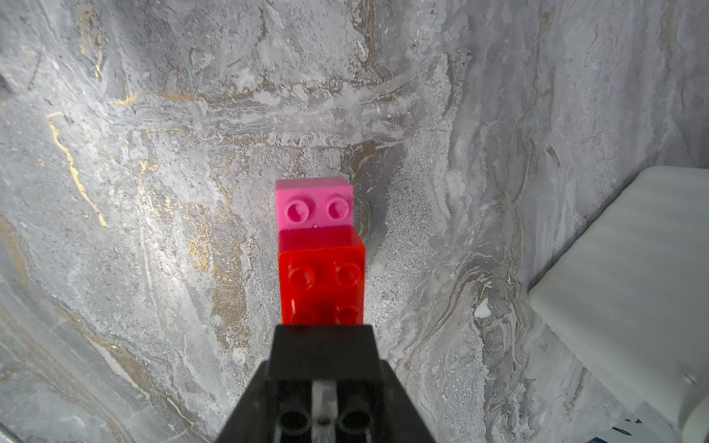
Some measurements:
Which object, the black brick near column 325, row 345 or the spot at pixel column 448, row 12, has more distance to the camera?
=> The spot at pixel column 448, row 12
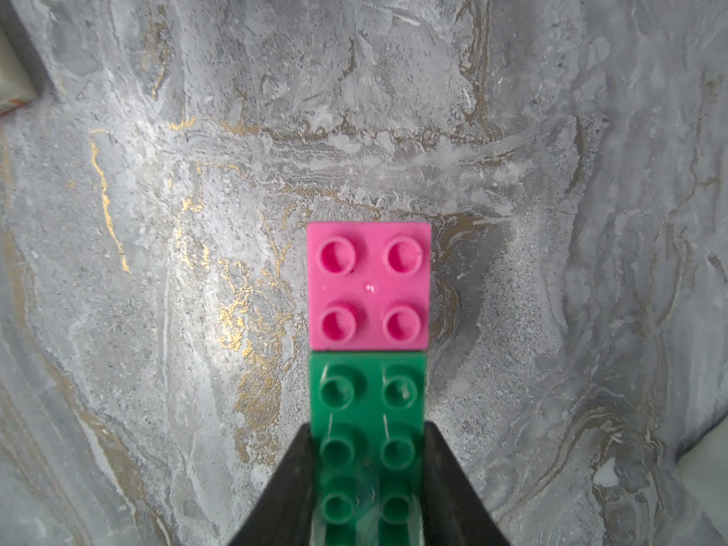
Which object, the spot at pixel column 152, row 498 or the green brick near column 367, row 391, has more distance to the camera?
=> The spot at pixel column 152, row 498
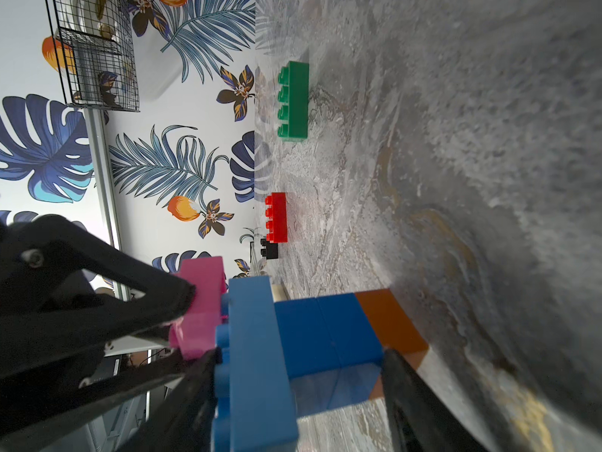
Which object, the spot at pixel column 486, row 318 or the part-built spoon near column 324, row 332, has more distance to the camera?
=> The part-built spoon near column 324, row 332
